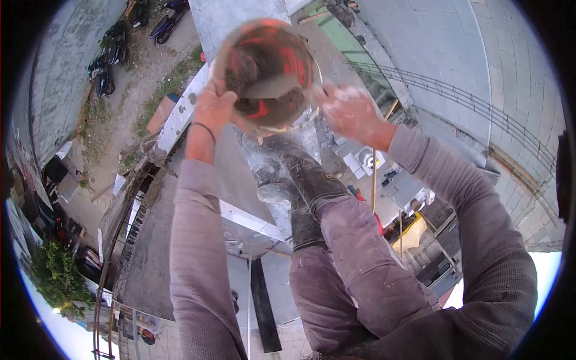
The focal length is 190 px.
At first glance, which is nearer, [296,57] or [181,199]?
[181,199]

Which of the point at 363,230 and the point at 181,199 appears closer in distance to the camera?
the point at 181,199

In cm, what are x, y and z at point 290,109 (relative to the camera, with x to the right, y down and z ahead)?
(0.4, -19.5, 50.5)

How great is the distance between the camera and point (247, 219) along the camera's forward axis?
0.98 metres

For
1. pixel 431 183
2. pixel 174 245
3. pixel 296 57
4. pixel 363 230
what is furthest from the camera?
pixel 296 57

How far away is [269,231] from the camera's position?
105.7 centimetres

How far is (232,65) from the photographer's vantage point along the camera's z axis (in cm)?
47.7

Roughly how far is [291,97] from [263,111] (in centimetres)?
9.2

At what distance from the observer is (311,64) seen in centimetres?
43.6

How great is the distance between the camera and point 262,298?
331.4 centimetres

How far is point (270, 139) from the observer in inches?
25.54

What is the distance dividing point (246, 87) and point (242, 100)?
46mm

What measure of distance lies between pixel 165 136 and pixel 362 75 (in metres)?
4.29

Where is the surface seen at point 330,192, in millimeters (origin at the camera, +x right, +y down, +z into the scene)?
(104, 39, 468)

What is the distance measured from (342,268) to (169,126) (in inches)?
29.46

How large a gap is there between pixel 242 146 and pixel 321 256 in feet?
1.59

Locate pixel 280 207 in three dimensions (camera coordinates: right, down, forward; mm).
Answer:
(-45, 146, 912)

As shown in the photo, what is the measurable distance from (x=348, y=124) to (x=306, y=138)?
1.456 feet

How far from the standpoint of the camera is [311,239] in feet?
1.97

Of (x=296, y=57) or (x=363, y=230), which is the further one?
(x=296, y=57)

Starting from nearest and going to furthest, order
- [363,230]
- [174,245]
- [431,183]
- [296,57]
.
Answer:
1. [174,245]
2. [431,183]
3. [363,230]
4. [296,57]

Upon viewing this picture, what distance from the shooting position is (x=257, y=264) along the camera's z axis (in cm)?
397.1

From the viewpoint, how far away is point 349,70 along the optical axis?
236.2cm
